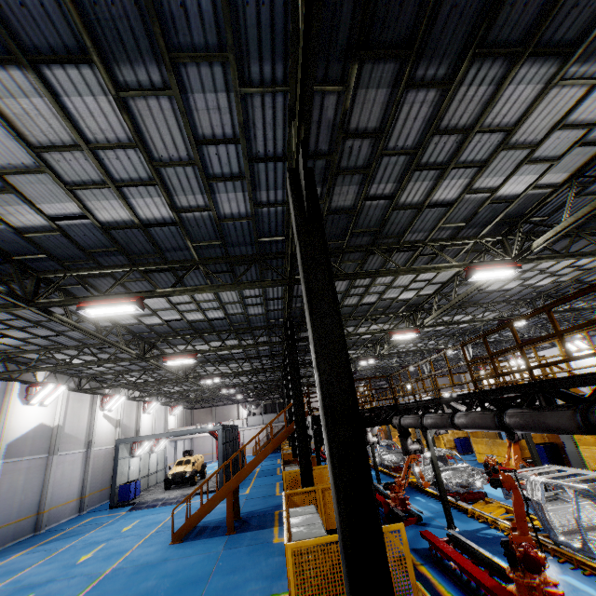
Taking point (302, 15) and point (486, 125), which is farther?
point (486, 125)

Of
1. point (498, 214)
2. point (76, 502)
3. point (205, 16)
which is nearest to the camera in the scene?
point (205, 16)

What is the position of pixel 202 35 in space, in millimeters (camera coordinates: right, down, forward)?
(-1340, -3680, 4184)

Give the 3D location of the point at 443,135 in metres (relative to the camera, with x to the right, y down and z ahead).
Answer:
(3.07, -3.42, 6.27)

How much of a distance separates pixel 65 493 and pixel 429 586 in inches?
905

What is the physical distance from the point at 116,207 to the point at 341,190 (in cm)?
536

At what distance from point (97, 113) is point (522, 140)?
856 centimetres

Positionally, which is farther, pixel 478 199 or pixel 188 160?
pixel 478 199

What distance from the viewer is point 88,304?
27.5 feet

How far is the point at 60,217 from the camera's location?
7020mm

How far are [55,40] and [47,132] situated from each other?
5.50ft

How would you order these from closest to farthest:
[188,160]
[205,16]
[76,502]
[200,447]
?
1. [205,16]
2. [188,160]
3. [76,502]
4. [200,447]

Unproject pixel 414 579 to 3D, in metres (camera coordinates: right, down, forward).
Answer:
(1.85, 4.46, 4.72)

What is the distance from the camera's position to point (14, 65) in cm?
422

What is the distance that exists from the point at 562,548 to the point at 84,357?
72.9 feet

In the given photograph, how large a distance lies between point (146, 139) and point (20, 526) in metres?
22.2

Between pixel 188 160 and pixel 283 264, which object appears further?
pixel 283 264

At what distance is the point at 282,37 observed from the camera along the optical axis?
432 centimetres

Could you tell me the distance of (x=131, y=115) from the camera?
507 centimetres

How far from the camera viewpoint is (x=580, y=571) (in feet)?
22.9

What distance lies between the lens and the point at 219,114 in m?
5.24

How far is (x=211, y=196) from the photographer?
704 cm

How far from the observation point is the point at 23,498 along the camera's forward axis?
16.4m
